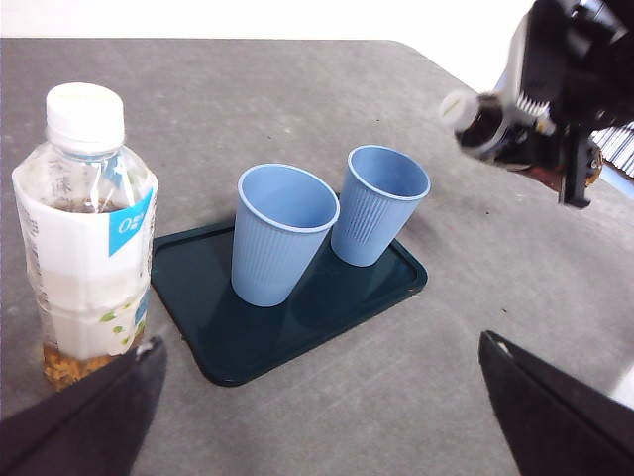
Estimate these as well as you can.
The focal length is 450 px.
As seen in the photo, which lies farther from the camera: the spot at (471, 323) or the spot at (205, 332)?
(a) the spot at (205, 332) (b) the spot at (471, 323)
b
I want to know how far the spot at (95, 183) is from the camera.
(a) 0.115 m (b) 0.359 m (c) 0.634 m (d) 0.203 m
d
Please tell me the depth of the spot at (190, 231) as seen from the camera.
(a) 0.777 m (b) 0.440 m (c) 1.372 m (d) 2.423 m
b
